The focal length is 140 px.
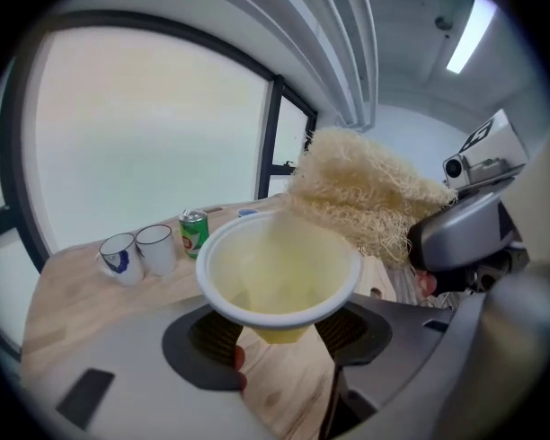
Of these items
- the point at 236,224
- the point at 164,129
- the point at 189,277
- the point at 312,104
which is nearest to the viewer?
the point at 236,224

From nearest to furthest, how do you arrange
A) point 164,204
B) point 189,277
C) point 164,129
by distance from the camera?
point 189,277 → point 164,129 → point 164,204

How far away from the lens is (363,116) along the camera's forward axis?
1.681 metres

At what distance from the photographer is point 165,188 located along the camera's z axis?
2.183 feet

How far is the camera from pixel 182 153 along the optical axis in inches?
26.56

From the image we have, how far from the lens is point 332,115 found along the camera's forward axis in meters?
1.497

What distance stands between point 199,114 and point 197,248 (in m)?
0.841

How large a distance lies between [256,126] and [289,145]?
564 mm

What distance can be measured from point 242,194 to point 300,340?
1.173 metres

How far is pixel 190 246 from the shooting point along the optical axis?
11.00 inches

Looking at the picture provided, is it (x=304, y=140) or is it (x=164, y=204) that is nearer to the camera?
(x=164, y=204)

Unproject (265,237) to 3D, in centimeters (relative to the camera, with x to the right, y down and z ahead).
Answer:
(-0.6, 1.1, 8.8)

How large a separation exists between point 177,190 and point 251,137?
72.1cm

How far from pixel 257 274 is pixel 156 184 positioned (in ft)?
2.865

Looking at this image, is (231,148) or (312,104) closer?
(231,148)

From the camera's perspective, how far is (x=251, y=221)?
8.6cm

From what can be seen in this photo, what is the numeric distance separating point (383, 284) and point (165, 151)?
110.4 centimetres

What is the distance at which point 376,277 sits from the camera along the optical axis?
0.325 m

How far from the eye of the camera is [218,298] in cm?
4.4

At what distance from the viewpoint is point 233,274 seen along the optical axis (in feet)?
0.238

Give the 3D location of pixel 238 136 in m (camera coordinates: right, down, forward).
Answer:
(-0.282, -0.645, 0.947)

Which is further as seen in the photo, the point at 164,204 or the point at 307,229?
the point at 164,204

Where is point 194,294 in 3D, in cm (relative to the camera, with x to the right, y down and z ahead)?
(-15.6, 14.2, 22.1)
